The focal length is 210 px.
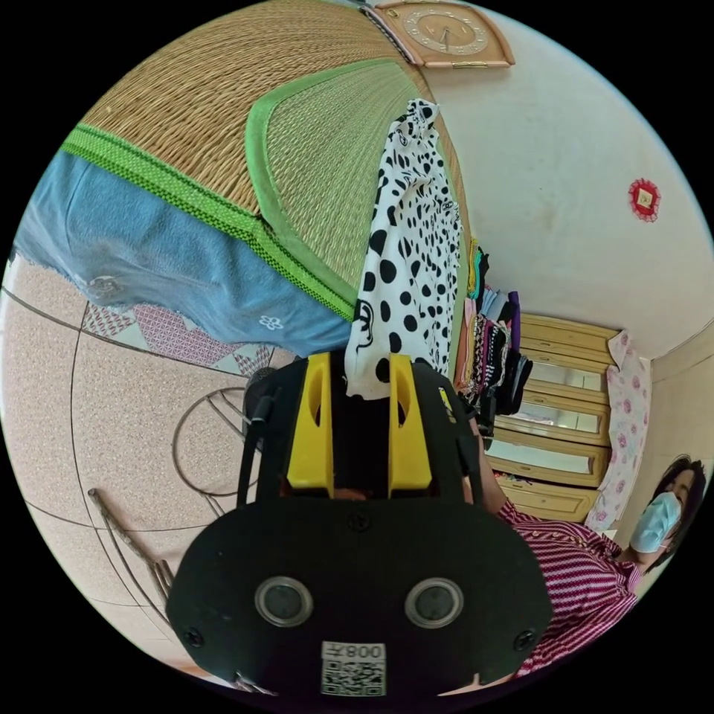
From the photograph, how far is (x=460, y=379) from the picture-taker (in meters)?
1.117

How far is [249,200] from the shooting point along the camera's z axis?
0.331ft

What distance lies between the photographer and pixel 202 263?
0.119 meters

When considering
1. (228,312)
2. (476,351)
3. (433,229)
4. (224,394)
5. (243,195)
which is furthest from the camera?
(476,351)

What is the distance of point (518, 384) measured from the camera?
4.489ft

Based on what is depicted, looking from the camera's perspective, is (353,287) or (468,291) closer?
(353,287)

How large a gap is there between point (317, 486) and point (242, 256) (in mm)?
152

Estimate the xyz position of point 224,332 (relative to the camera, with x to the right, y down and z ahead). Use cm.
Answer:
(-21.4, -4.7, 28.3)

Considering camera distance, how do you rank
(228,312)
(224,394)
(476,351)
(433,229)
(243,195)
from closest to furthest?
1. (243,195)
2. (228,312)
3. (433,229)
4. (224,394)
5. (476,351)

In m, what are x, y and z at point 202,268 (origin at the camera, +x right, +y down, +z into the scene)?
(-0.122, -0.072, 0.123)

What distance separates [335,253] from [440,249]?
504mm

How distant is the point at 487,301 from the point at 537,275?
1.539ft

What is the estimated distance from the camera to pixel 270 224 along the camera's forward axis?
121 mm

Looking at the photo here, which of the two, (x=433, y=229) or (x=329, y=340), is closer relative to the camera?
(x=329, y=340)

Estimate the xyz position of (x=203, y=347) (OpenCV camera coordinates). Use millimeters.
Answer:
(-551, -53, 606)

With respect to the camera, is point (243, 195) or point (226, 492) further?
point (226, 492)

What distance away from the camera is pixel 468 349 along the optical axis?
3.612ft

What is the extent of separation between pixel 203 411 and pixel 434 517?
0.859 metres

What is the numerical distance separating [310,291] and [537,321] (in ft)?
7.726

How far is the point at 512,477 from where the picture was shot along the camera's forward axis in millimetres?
1542

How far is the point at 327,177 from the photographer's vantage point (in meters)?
0.152

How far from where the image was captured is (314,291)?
173mm

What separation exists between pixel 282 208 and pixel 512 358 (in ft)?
5.966
